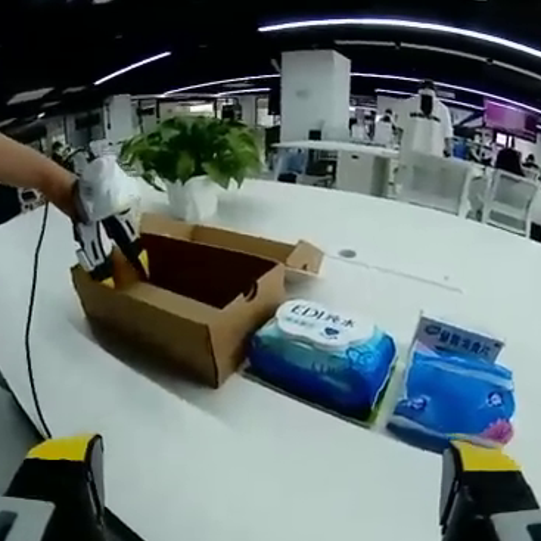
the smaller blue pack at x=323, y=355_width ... 9.9 cm
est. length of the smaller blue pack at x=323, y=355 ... 14.4 cm
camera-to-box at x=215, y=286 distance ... 46.6 cm
